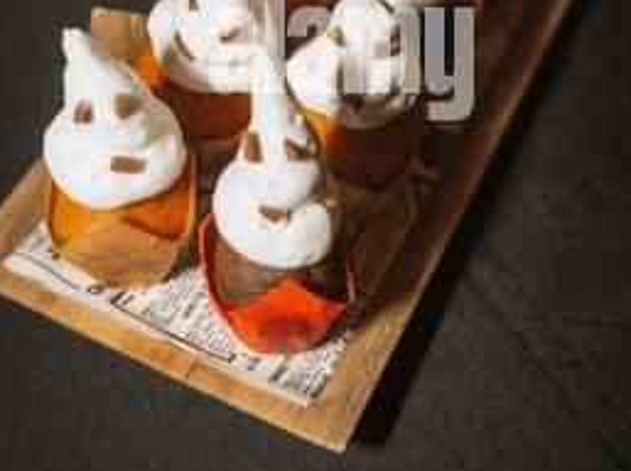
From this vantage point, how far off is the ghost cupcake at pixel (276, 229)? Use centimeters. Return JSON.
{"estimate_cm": 63.6}
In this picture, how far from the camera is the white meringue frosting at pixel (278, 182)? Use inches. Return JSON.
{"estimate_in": 24.4}
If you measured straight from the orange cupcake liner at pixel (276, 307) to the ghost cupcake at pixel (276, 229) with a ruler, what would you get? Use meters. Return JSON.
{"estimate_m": 0.037}
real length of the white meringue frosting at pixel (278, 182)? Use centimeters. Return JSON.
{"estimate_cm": 8.1}
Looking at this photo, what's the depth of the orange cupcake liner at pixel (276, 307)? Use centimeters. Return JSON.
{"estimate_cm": 65.5}
